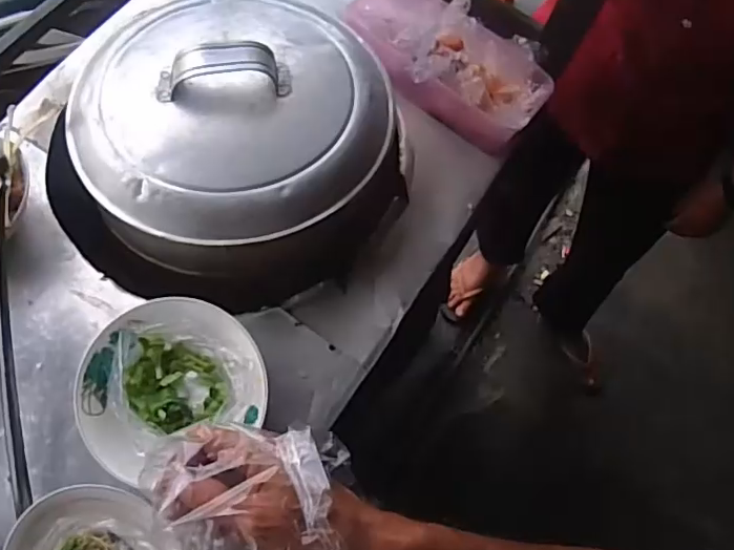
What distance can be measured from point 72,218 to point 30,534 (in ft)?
1.164

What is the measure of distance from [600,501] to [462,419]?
0.492 metres

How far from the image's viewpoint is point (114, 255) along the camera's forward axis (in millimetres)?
661

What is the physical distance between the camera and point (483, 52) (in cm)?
76.8

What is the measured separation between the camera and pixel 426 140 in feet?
2.515

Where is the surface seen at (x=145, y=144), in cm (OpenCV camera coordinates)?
(-21.0, -13.0, 59.2)

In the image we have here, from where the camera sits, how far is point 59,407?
596 millimetres

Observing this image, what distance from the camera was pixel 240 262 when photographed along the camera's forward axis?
66.9cm

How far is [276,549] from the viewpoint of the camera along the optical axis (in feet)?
1.096

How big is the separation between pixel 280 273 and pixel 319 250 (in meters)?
0.048

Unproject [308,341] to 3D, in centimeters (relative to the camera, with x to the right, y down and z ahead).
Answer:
(-5.9, 6.7, 65.3)

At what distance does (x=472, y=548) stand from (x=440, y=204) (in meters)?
0.452

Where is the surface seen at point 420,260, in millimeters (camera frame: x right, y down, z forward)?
(59, -17, 710)

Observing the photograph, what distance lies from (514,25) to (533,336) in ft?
3.760

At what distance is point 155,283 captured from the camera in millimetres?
654

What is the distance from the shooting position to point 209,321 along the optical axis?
1.858 feet

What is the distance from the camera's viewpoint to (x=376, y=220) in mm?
709
